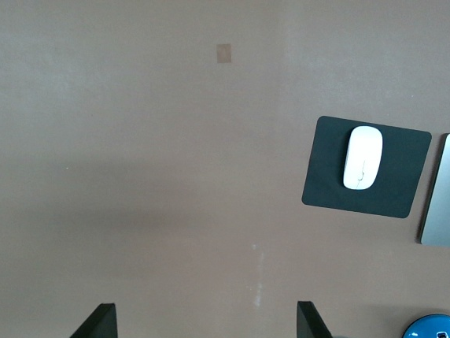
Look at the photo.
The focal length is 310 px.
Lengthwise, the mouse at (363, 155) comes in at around 11.1 centimeters.
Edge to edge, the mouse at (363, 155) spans 6.1 centimeters.
